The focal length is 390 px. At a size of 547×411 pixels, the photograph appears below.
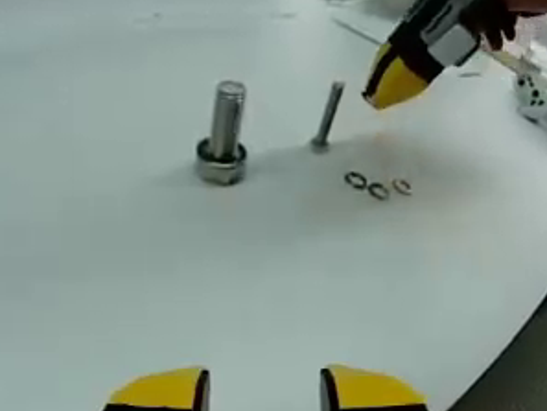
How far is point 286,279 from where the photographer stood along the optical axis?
221 mm

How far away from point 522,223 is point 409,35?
20.1 cm

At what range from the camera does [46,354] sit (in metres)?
0.155

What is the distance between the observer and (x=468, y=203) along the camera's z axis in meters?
0.318

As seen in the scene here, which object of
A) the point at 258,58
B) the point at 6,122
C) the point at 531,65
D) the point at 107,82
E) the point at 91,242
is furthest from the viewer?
the point at 531,65

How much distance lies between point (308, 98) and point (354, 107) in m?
0.051

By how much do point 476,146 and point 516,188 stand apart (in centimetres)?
7.5

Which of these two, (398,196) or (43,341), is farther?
(398,196)

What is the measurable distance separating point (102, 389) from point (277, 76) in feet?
1.198

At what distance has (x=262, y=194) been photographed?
27.1 centimetres

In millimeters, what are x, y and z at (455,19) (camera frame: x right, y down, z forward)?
(120, -120, 214)

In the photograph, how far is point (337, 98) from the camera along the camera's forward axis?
299 mm

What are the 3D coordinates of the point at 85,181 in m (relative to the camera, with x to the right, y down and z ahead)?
(-0.128, -0.016, 0.245)

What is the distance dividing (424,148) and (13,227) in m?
0.364

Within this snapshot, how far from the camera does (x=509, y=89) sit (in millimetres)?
654

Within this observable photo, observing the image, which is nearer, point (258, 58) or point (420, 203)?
point (420, 203)

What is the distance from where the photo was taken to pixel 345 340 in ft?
0.651

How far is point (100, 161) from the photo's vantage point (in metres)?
0.262

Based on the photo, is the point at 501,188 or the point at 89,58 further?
the point at 89,58

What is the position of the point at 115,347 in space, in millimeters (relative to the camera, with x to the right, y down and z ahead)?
(-76, 69, 169)

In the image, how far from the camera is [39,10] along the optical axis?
0.503m

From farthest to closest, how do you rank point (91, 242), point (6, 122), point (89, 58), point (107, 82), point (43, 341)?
point (89, 58) > point (107, 82) > point (6, 122) > point (91, 242) > point (43, 341)

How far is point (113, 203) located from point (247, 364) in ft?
0.433
